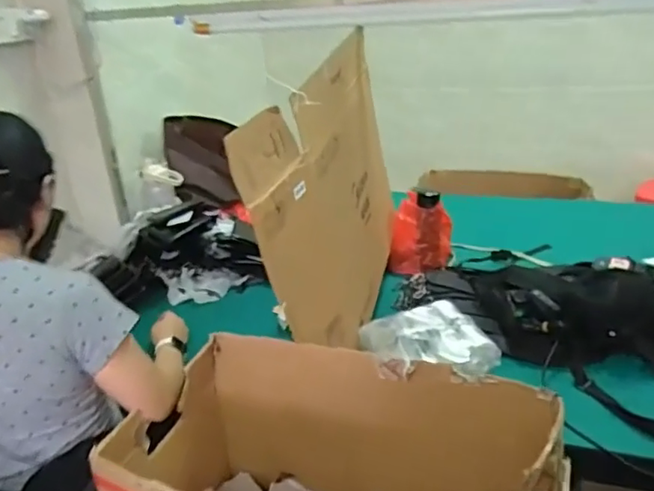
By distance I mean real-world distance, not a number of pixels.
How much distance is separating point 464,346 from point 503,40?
6.725 feet

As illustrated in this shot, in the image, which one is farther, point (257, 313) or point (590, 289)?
point (257, 313)

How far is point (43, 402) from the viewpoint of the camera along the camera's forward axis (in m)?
0.92

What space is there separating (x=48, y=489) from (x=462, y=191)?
1.96 meters

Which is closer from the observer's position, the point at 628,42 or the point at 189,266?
the point at 189,266

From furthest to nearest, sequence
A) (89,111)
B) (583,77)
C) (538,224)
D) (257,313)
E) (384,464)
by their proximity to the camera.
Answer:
(583,77) → (538,224) → (89,111) → (257,313) → (384,464)

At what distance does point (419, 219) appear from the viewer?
1.49 m

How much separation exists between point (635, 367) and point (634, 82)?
5.923 feet

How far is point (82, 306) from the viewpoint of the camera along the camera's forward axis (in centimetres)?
90.6

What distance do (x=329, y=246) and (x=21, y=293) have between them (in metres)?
0.54

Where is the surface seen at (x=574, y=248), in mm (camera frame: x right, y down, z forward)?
(956, 13, 2219)

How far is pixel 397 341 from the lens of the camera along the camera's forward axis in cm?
112.9

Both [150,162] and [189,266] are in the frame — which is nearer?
[189,266]

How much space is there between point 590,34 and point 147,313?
7.115ft

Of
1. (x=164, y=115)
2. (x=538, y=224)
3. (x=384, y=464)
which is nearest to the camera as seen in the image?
(x=384, y=464)

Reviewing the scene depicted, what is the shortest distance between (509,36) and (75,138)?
6.540 feet

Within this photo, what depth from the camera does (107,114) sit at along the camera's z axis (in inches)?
69.05

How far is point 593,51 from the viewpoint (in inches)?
99.00

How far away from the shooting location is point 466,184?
8.101 ft

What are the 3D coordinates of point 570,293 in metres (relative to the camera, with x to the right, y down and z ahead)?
(0.496, 0.097, 1.167)

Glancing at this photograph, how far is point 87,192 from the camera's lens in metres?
1.76

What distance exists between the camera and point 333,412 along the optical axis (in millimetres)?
1136

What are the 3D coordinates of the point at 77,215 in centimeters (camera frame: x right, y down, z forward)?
(-77.4, -9.2, 177.9)
